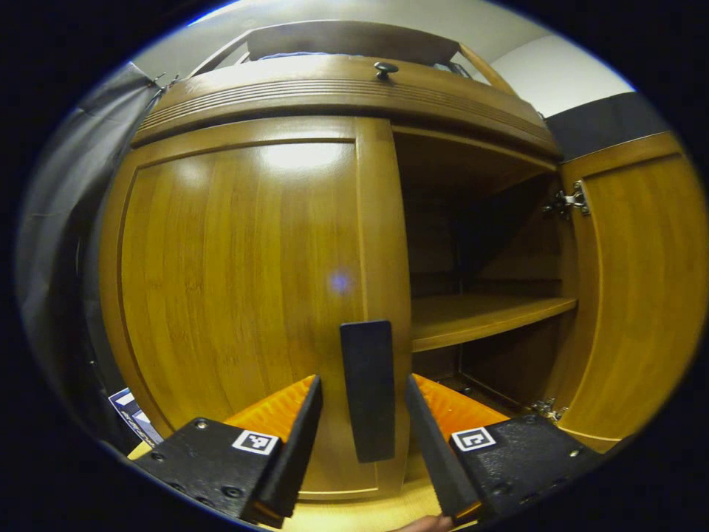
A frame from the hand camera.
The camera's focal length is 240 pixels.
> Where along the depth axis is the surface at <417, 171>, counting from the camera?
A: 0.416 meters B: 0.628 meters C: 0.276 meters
C
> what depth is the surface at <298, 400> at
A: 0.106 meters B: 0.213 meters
A
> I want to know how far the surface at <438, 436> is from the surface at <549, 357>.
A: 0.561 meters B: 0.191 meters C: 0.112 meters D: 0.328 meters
D
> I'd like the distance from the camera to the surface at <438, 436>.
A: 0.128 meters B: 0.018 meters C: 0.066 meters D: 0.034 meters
C
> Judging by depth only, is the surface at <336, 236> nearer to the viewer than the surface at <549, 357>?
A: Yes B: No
A
